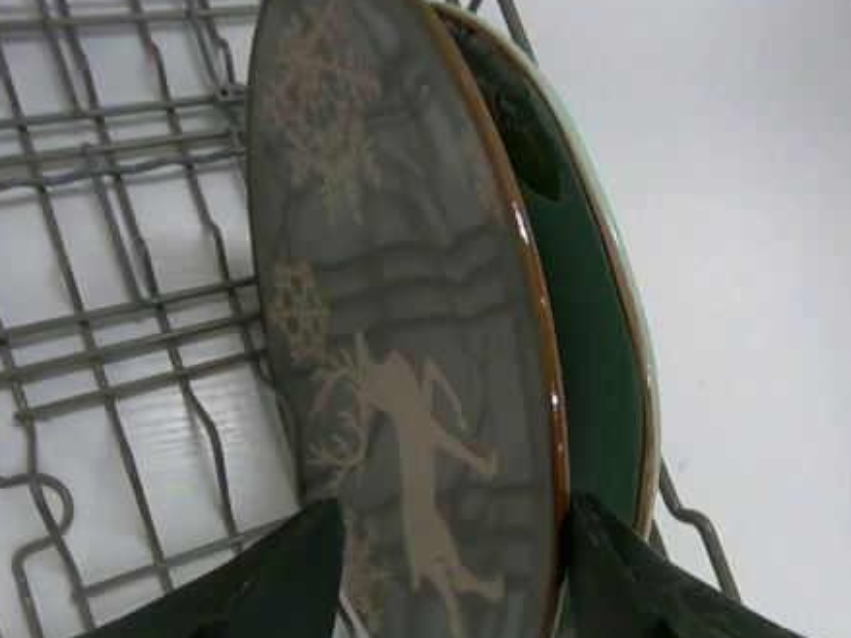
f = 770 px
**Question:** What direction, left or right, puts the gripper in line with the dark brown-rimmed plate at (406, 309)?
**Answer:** left

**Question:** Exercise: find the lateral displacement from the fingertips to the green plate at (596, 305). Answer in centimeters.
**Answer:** 2.9 centimeters right, roughly.

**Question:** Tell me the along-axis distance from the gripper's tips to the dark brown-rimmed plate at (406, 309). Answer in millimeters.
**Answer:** About 60 millimeters, forward only.

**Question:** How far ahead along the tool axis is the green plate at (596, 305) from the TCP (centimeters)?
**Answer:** 4.0 centimeters.

